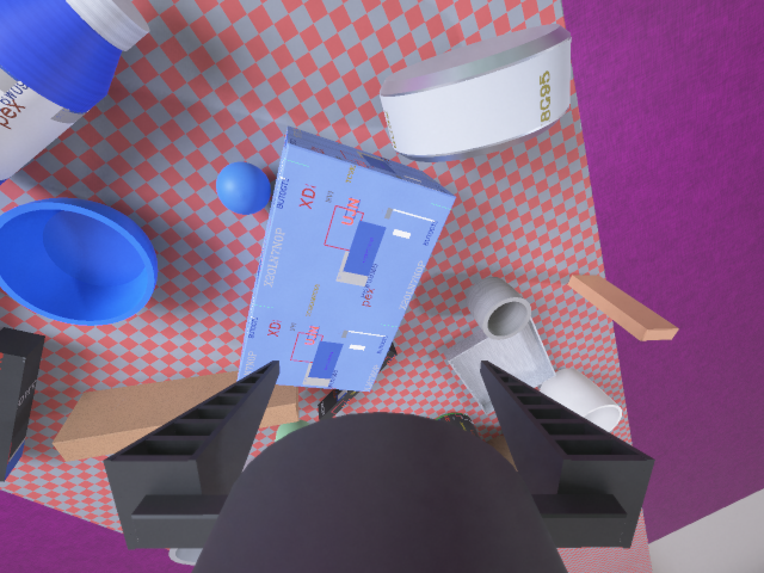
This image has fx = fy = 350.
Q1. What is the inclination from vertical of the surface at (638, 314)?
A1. 0 degrees

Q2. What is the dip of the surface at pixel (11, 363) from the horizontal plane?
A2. 0 degrees

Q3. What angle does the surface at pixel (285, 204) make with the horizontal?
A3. 0 degrees

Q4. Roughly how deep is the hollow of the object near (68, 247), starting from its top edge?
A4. 2.6 cm

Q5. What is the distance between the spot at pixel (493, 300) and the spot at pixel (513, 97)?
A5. 15.5 cm

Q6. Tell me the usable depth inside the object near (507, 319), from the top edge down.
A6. 3.0 cm

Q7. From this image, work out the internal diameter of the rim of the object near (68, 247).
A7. 6.6 cm

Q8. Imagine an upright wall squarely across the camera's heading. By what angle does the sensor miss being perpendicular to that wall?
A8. 34 degrees

